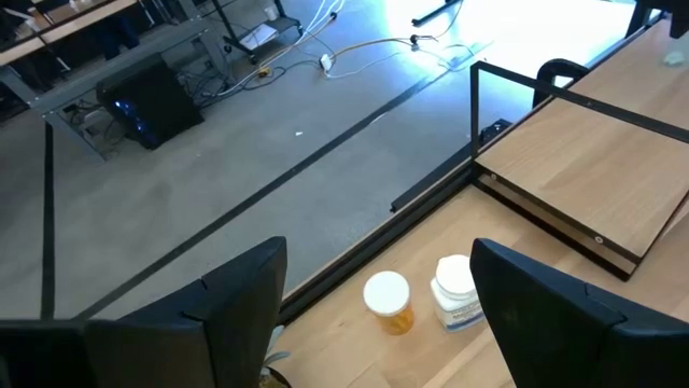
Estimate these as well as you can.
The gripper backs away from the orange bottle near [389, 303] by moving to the left.
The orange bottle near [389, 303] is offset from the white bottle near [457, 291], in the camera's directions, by 0.06 metres to the left, 0.02 metres down and 0.03 metres forward.
